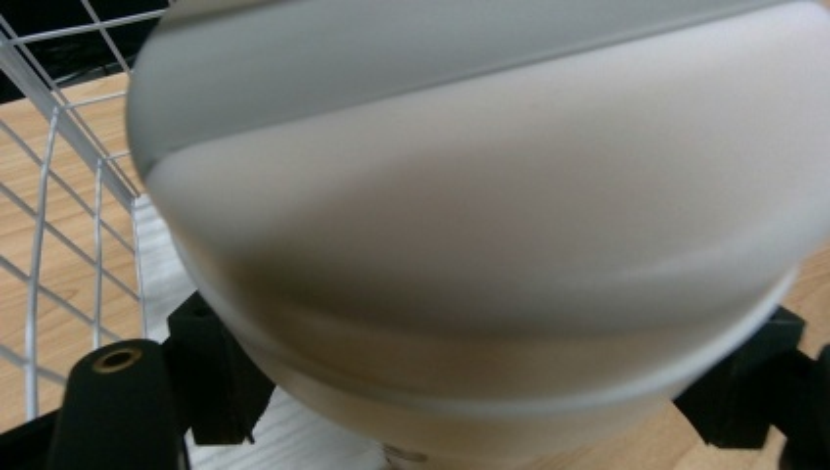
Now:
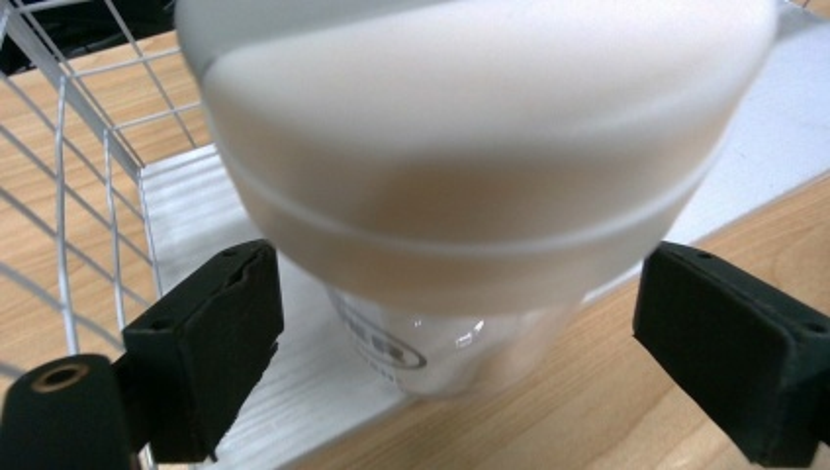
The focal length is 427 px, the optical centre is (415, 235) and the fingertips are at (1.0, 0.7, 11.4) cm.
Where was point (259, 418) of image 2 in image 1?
out of view
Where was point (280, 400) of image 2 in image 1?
[270, 452]
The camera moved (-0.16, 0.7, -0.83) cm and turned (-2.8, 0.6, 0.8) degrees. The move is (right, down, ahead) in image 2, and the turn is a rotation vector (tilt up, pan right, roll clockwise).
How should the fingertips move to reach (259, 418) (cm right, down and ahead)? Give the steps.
Match in image 1: out of view, so can't triangulate
Depth ≈ 13.5 cm
Right of the camera = (x − centre x) × depth / focal length = (259 − 415) × 13.5 / 427 = -4.9 cm
Down from the camera = (y − centre y) × depth / focal length = (418 − 235) × 13.5 / 427 = 5.8 cm
Offset = (right, down, depth) − fingertips = (-4.9, 5.8, 13.5) − (1.0, 0.7, 11.4) = (-5.9, 5.1, 2.1) cm
If I closed now, would that point be between the fingertips? no
